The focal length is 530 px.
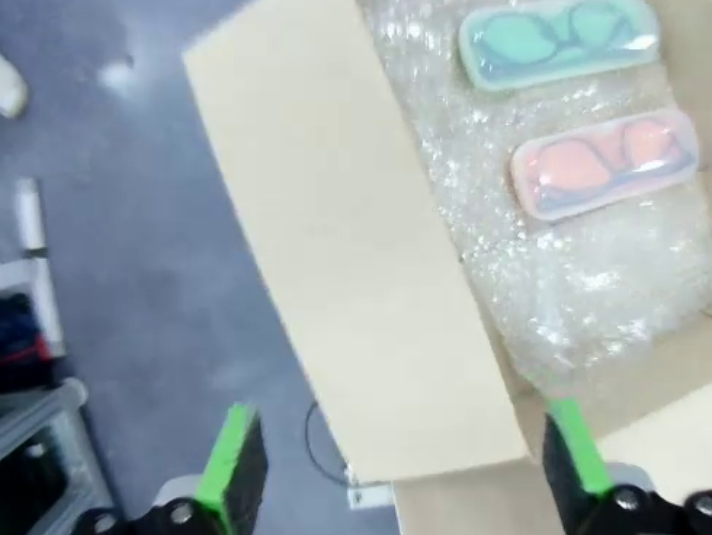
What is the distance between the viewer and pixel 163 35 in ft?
4.002

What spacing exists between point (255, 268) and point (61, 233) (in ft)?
1.872

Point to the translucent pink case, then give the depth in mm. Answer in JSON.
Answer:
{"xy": [606, 166], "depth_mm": 395}

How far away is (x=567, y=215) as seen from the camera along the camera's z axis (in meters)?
0.402

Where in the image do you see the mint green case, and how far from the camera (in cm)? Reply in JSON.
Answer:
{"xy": [555, 38], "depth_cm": 38.1}

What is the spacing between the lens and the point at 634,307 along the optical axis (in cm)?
41.1

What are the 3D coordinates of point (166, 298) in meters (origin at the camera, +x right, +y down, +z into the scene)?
(-0.496, 0.080, 1.319)

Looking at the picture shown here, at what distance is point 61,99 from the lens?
4.102 ft

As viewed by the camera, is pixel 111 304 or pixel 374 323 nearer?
pixel 374 323

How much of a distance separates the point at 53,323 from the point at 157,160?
556 mm

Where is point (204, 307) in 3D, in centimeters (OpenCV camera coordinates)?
(-39.2, 10.2, 131.9)

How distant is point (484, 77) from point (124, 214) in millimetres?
1147

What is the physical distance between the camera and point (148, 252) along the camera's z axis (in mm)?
1303

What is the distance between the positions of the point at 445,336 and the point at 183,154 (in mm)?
1110

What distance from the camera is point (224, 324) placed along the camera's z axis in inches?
52.15

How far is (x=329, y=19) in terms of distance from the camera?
0.980ft

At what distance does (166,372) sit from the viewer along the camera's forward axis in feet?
4.423

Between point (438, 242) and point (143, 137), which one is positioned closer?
point (438, 242)

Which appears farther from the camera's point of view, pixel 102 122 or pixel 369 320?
pixel 102 122
